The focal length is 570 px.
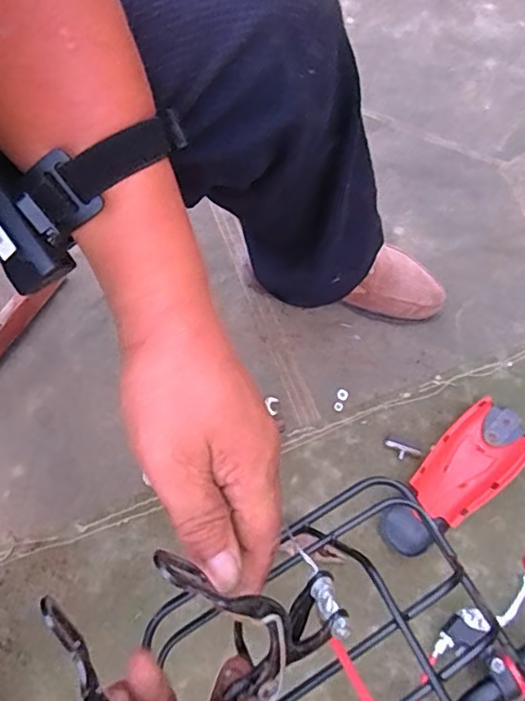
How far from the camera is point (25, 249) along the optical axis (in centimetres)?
29.3

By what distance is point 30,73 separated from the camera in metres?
0.237

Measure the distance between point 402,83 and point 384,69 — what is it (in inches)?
1.39

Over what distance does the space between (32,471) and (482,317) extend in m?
0.584

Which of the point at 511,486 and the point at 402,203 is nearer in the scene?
the point at 511,486

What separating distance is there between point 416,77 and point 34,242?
0.763 meters

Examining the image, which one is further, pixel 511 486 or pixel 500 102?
pixel 500 102

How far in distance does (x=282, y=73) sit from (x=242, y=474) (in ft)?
0.715

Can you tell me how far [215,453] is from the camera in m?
0.265

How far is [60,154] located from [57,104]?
0.076 ft

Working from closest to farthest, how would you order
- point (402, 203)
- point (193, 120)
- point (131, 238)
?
point (131, 238), point (193, 120), point (402, 203)

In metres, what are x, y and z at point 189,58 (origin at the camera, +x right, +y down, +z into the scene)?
(-0.041, -0.161, 0.288)

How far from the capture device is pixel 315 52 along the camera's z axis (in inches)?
12.17

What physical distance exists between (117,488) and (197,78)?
0.505 m

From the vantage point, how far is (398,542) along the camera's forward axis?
2.183 feet

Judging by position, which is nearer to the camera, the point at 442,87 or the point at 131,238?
the point at 131,238

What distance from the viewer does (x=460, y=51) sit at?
2.817ft

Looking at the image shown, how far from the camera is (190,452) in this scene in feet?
0.854

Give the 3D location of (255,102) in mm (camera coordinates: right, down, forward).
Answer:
(-4, -145, 310)

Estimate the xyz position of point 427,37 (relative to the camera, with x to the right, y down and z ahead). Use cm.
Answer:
(27.5, -52.1, 87.1)

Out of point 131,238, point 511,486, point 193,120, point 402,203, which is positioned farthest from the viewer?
point 402,203

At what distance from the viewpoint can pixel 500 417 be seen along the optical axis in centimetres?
68.8

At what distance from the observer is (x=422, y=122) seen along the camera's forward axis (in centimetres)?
82.7
